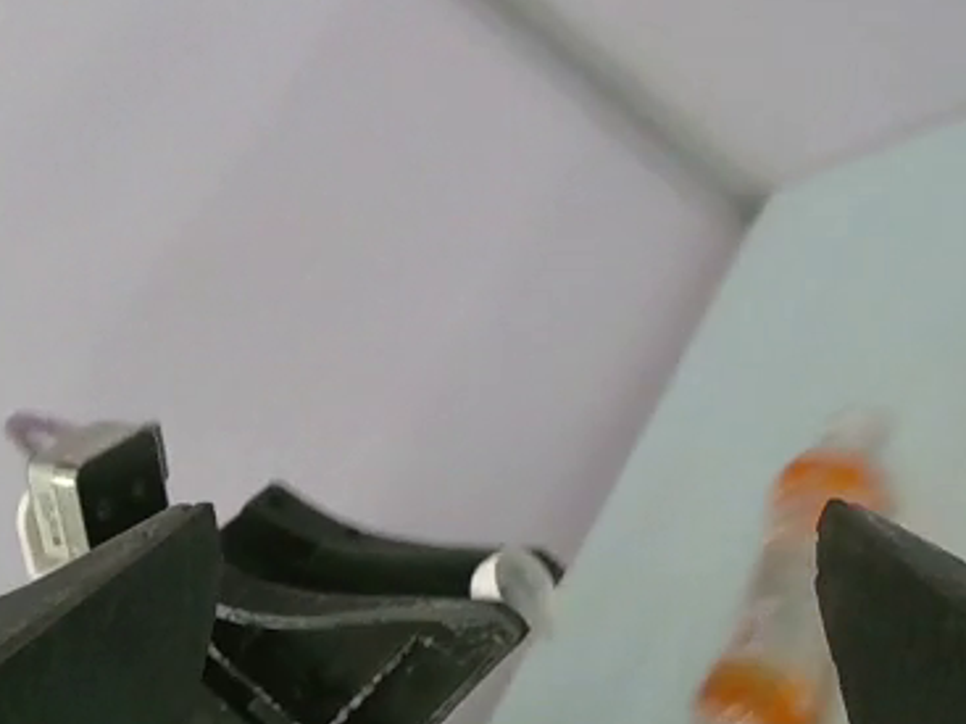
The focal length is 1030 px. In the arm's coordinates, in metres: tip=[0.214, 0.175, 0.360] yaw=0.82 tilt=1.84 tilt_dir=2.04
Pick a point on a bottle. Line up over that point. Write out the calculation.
Bottle: pixel (764, 693)
Going straight down, the gripper lands: below the image
Error right in the image ~ -0.147 m
Error up in the image ~ 0.297 m
Image right, in the arm's axes = (cos(yaw), sin(yaw)) = (cos(0.82), sin(0.82)) = (0.682, 0.731)
Image up, in the arm's axes = (-sin(yaw), cos(yaw)) = (-0.731, 0.682)
Move = error right * image right + error up * image up = -0.147 * (0.682, 0.731) + 0.297 * (-0.731, 0.682) = (-0.317, 0.095) m
Goal = tip + move = (0.214, 0.175) + (-0.317, 0.095) = (-0.103, 0.270) m
Distance to move = sqrt((-0.317)**2 + 0.095**2) = 0.331 m
Lined up already (within 0.02 m)? 0.331 >= 0.02, so no
